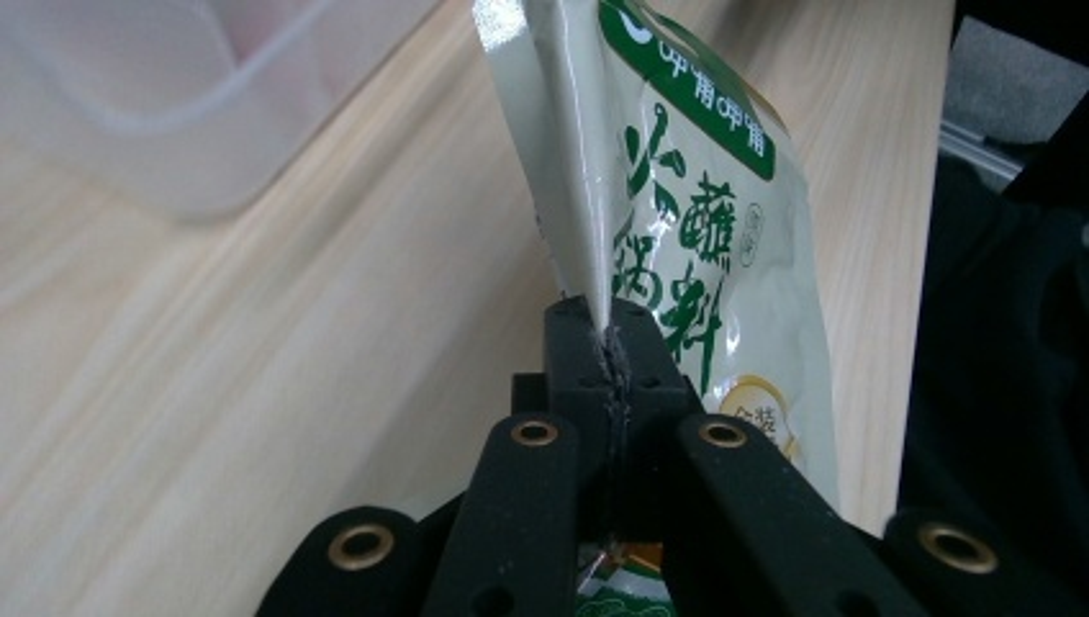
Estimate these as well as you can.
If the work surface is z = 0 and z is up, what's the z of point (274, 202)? Approx. 0.0 cm
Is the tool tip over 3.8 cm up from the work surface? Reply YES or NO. YES
